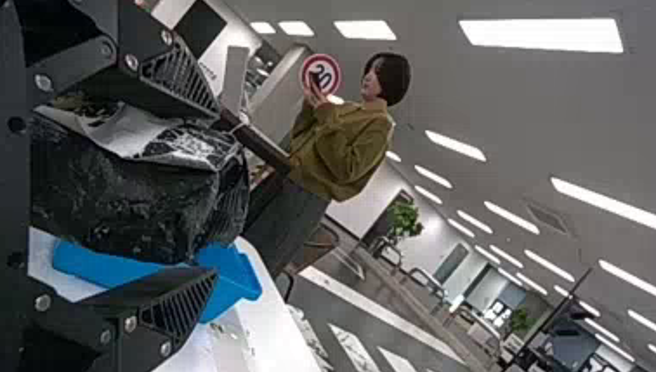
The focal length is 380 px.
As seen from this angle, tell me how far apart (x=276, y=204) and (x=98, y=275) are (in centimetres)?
118.2

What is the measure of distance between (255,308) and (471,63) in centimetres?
365.7

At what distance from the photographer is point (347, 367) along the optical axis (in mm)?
2722

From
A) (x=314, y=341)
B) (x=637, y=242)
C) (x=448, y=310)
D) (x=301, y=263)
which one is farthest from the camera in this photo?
(x=448, y=310)

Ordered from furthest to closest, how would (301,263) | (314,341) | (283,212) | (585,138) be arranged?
(585,138), (314,341), (301,263), (283,212)

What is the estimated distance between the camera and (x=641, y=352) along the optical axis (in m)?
6.737

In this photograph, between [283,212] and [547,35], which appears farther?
[547,35]

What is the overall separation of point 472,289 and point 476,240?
0.890 meters

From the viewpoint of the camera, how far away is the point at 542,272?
6678 mm

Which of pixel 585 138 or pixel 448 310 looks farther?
pixel 448 310

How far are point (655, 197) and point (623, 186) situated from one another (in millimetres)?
260

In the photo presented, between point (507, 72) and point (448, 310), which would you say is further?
point (448, 310)

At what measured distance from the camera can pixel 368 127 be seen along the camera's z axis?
155.7 centimetres

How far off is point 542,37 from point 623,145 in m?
1.283

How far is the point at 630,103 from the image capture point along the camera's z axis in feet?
8.516

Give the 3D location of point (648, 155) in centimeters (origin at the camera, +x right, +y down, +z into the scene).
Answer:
(257.2, -24.5, 289.2)

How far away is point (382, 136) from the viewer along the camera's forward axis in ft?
5.157

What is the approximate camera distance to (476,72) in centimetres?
369.3

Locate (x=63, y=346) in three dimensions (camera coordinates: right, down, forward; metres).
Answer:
(-0.076, 0.046, 0.110)

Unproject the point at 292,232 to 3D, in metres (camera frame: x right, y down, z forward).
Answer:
(-0.148, 0.195, 1.601)

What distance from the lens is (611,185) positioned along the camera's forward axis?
3586 mm

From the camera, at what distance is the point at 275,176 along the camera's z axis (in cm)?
162.5

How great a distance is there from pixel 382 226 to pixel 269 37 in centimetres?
405.1
